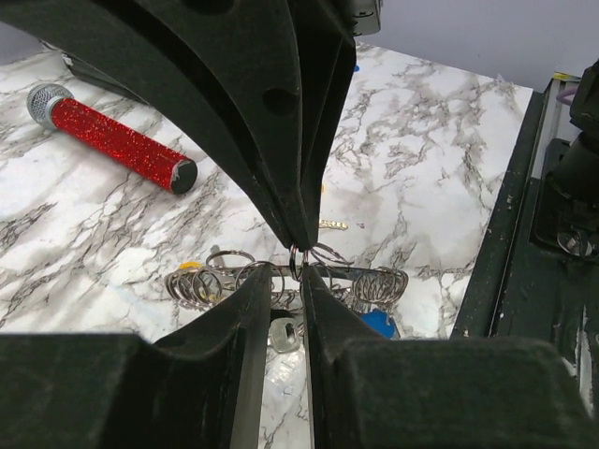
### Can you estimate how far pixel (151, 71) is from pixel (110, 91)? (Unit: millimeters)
about 511 millimetres

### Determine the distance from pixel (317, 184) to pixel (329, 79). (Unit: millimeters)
about 43 millimetres

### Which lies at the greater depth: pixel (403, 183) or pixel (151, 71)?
pixel (403, 183)

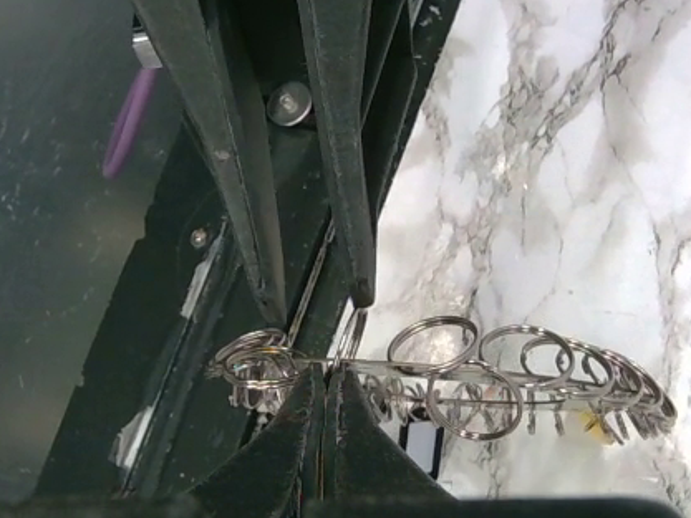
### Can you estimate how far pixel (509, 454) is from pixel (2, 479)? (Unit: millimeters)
about 319 millimetres

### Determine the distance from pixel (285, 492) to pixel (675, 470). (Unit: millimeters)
about 267 millimetres

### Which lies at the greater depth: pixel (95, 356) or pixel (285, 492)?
pixel (95, 356)

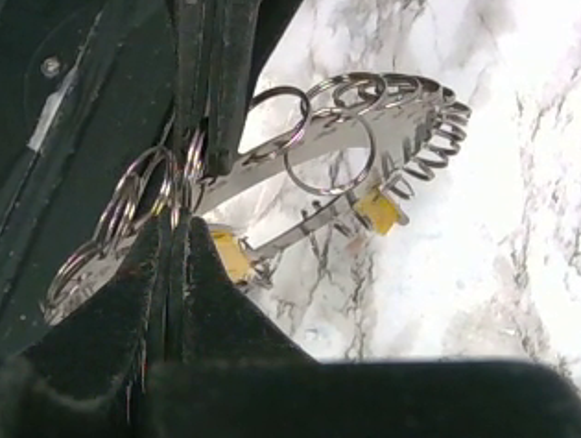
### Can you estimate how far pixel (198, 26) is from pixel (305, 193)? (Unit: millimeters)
about 246 millimetres

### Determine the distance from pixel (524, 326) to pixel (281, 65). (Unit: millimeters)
about 182 millimetres

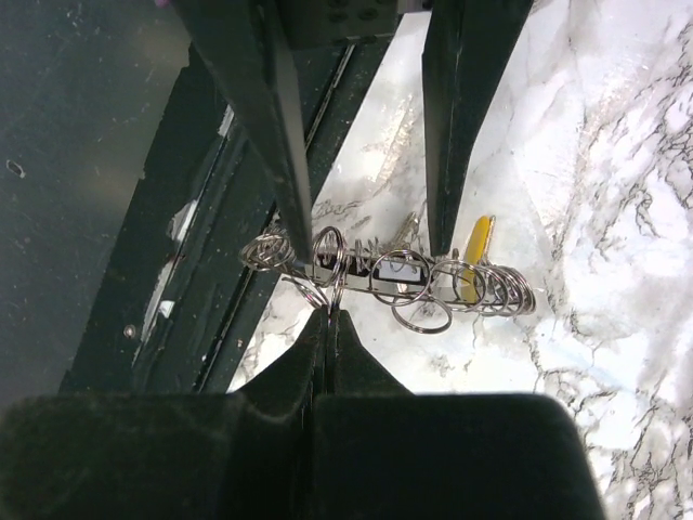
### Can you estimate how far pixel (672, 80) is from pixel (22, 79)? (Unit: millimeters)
about 529 millimetres

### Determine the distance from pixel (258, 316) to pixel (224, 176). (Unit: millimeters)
about 118 millimetres

